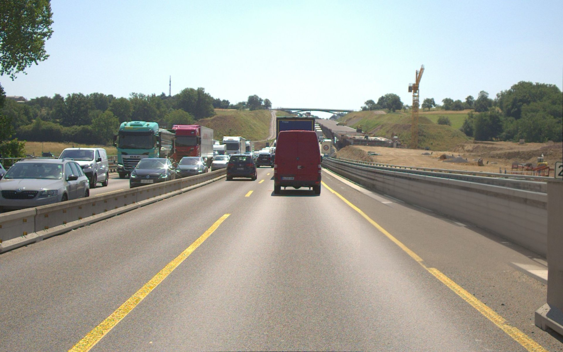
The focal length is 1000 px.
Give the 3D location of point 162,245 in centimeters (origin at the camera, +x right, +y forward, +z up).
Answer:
(-204, 1738, -125)

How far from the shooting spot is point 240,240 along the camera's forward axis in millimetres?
18322

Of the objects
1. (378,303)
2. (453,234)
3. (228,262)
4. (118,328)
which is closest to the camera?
(118,328)

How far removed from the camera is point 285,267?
14.0m

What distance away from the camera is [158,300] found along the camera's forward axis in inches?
424

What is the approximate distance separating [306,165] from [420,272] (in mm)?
26853

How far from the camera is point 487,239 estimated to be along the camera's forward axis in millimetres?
18554

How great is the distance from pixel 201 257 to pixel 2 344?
7.16 m

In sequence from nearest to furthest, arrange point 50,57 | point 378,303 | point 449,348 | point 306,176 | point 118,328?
1. point 449,348
2. point 118,328
3. point 378,303
4. point 306,176
5. point 50,57

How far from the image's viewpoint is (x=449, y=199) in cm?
2429

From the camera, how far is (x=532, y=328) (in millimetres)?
9323

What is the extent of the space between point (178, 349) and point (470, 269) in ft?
23.2

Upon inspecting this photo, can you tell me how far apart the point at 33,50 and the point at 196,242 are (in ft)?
203

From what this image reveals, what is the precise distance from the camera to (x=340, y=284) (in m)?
12.3

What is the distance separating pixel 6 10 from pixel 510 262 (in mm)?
65645

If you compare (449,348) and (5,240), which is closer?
(449,348)

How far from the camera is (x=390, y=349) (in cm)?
814

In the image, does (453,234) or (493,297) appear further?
(453,234)

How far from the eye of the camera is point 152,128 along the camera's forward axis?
6514 cm

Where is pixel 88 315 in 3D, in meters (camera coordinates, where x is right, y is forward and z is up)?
(-1.87, 9.80, -1.39)

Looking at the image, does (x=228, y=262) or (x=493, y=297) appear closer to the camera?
(x=493, y=297)

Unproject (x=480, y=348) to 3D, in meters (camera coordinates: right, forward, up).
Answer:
(1.65, 8.25, -1.44)

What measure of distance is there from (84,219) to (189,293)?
10313 millimetres
